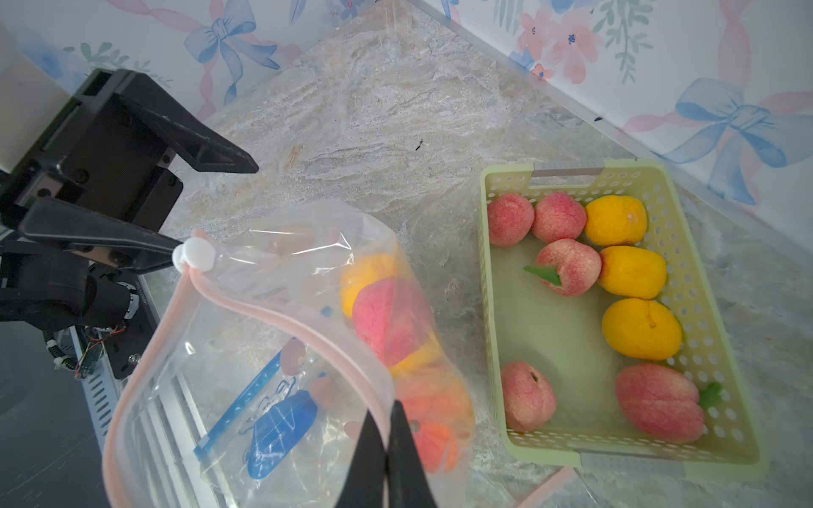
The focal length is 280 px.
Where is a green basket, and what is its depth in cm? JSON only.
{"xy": [543, 329], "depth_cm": 36.4}
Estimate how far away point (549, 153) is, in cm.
45.3
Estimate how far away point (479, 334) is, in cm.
37.2
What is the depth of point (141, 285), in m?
0.450
